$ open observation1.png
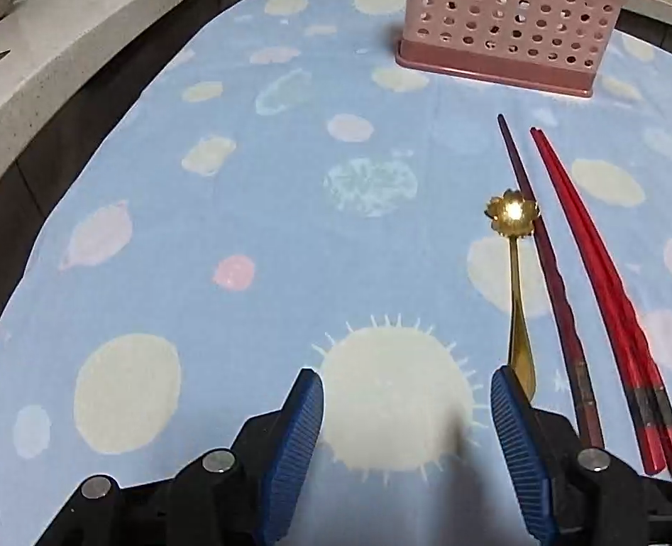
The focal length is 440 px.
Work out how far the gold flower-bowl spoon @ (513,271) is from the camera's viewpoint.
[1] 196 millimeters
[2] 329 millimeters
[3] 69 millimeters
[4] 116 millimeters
1

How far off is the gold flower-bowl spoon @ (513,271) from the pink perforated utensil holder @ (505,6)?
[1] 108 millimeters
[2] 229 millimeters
2

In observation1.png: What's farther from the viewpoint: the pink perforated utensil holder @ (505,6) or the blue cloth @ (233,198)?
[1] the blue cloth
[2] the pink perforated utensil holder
2

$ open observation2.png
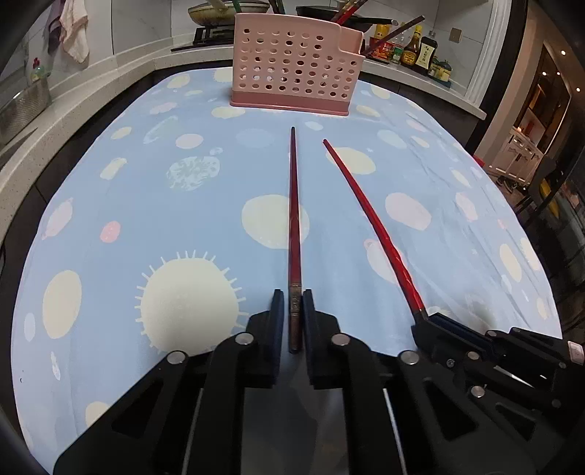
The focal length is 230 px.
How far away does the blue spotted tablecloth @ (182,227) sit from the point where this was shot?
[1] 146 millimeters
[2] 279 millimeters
1

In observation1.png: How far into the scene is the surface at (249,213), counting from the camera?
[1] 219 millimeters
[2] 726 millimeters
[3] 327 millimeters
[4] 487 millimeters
1

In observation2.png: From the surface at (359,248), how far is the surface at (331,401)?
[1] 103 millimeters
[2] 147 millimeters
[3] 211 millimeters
1

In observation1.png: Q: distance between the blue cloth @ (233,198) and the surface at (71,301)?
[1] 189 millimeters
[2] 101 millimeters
2

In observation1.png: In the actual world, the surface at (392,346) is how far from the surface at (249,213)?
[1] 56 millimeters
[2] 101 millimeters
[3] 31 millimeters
2

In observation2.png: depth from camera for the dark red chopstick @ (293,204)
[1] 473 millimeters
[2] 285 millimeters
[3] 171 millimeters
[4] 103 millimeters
3

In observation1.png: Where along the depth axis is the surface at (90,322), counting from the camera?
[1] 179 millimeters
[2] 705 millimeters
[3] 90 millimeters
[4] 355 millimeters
1

